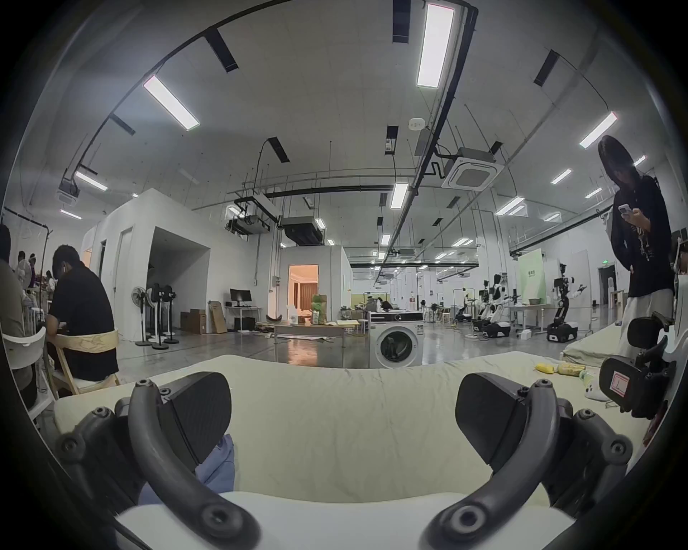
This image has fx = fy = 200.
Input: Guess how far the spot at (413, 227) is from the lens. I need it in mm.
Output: 9542 mm.
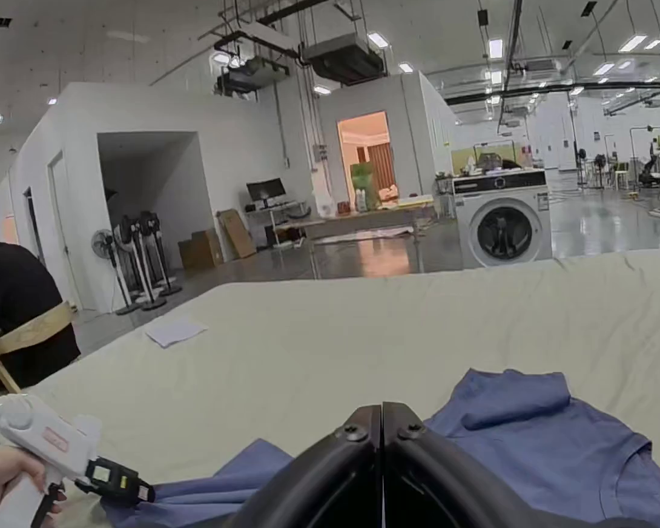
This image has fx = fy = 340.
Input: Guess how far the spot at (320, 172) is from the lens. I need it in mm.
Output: 7242 mm.
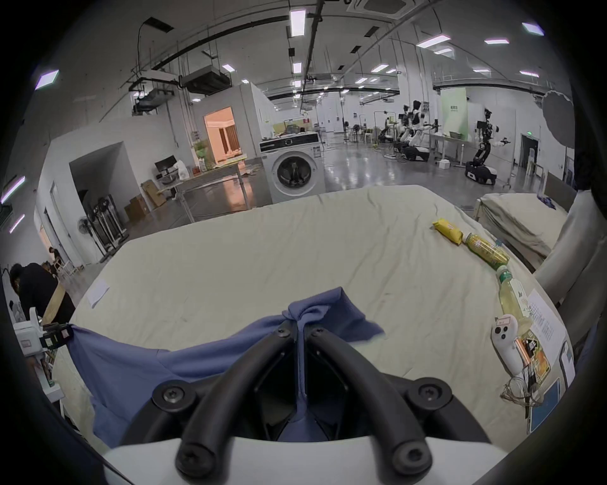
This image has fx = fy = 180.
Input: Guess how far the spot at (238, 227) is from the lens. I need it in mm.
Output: 719 mm.
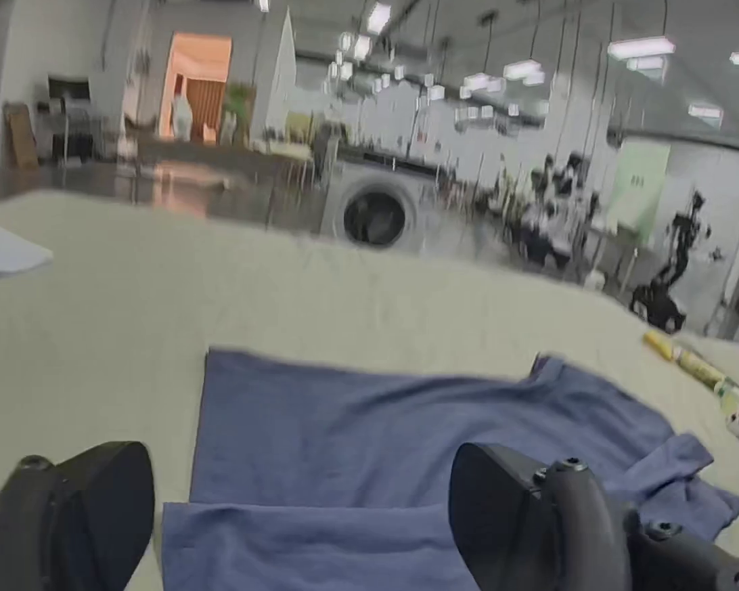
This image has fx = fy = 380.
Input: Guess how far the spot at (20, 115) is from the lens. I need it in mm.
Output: 3128 mm.
